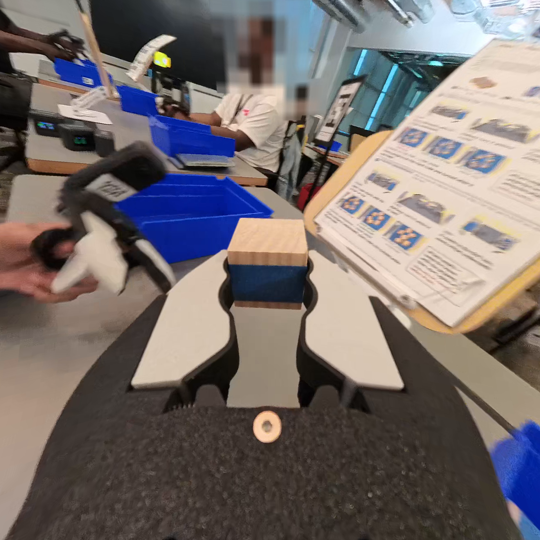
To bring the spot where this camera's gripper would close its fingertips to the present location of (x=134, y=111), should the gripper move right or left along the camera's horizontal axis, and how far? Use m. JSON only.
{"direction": "left", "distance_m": 0.787}

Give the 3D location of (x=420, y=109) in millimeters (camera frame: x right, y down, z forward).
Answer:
(269, -287, 404)

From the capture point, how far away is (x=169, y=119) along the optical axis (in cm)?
95.0

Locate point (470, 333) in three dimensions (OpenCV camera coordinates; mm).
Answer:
(1590, 504, 1793)

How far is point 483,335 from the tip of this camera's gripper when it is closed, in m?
2.473

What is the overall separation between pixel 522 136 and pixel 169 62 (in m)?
4.143

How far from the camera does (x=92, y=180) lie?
0.247 m

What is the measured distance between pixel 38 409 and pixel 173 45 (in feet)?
13.952

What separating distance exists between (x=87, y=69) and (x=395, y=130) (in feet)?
6.496

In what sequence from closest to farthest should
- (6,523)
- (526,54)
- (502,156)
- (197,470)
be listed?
(197,470) < (6,523) < (502,156) < (526,54)

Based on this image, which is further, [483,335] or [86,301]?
[483,335]

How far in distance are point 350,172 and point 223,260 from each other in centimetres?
42.3

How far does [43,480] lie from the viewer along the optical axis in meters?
0.045

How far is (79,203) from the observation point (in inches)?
8.57

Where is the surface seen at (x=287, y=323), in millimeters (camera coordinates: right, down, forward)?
(32, 97, 406)

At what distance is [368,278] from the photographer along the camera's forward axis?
0.379 metres

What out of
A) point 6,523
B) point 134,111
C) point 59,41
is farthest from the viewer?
point 59,41

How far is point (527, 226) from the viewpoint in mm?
287

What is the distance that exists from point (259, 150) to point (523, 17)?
492.2 cm

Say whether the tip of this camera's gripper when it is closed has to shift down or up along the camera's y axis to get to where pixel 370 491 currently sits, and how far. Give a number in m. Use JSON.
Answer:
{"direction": "down", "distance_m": 0.049}

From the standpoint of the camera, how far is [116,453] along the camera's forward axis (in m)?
0.045

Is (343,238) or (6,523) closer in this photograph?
(6,523)

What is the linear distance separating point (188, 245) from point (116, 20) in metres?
3.914

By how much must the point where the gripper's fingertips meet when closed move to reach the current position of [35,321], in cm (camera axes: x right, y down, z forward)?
(-29.9, 7.6, 14.6)

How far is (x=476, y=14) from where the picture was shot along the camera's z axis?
3.317m

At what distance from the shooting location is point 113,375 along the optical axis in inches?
2.47

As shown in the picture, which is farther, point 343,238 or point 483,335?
point 483,335
